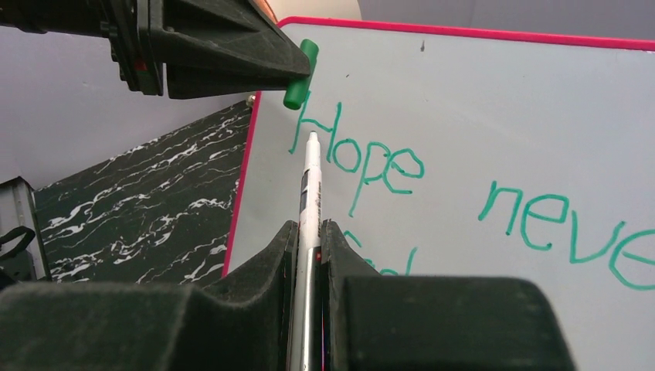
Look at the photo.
Question: what is distance of the point at (274, 176) to the camera
I need it in centimetres. Just the number.
Answer: 30.7

Question: What's the camera depth reading for the point at (336, 159)? I need it in centimetres. Just the number.
Answer: 28.0

Question: I'm wondering how far the point at (408, 213) is from the point at (274, 176). I need it in centimetres. Just the number.
Answer: 12.5

